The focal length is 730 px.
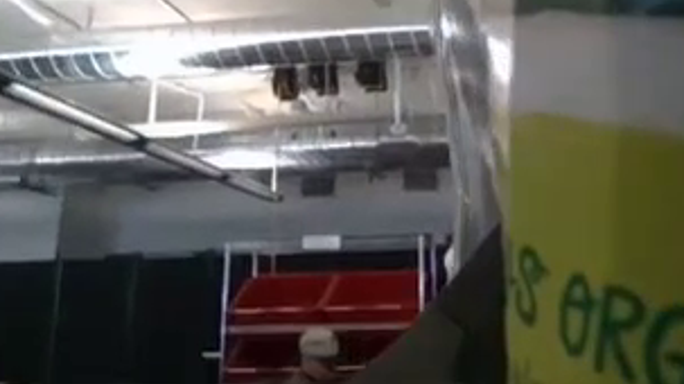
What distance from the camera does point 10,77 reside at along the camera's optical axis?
4.704 metres

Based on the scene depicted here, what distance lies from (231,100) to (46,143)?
1308mm

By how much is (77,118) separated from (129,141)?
357 mm

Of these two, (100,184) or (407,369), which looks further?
(100,184)

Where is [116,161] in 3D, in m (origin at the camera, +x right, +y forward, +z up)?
(-1.561, 5.557, 0.232)

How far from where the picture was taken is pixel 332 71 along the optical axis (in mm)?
4998

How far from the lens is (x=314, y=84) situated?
503.1 centimetres

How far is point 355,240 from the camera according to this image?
5.132 meters

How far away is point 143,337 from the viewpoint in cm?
501.7

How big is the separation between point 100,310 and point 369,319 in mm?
1748

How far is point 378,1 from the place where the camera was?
4.258 metres

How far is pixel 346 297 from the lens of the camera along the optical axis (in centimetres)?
484.3

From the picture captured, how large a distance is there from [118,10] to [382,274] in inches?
90.20

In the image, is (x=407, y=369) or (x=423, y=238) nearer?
(x=407, y=369)

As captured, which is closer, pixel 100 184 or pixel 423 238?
pixel 423 238

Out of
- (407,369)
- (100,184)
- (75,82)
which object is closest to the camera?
(407,369)

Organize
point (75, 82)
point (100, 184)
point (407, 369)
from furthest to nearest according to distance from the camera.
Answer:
point (100, 184) → point (75, 82) → point (407, 369)

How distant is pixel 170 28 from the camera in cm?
464.4

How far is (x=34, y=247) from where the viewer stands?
546.0cm

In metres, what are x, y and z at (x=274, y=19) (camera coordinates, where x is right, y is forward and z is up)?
(-0.396, 4.509, 1.050)

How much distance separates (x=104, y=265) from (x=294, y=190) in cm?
131.4

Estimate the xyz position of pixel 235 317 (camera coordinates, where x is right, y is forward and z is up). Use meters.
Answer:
(-0.635, 4.882, -0.777)

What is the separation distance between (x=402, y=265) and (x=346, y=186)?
697 mm
